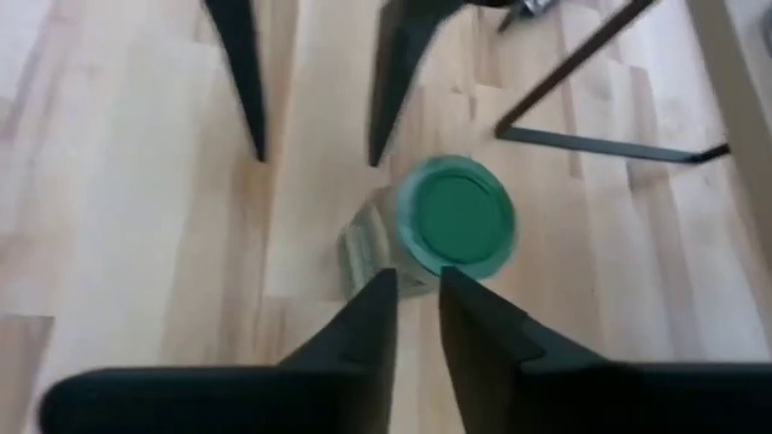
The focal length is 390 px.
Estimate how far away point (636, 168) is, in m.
0.32
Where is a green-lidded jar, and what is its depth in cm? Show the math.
Position in the image: (436, 222)
Edge pixels: (409, 173), (437, 282)
Apparent size = sqrt((437 - 409)^2 + (282 - 173)^2) = 113 px
Real size: about 3.6 cm
Distance from the camera = focal length * real size / apparent size = 390 * 3.6 / 113 = 12.4 cm
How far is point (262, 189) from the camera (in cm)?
22.6
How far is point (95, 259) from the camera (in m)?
0.19
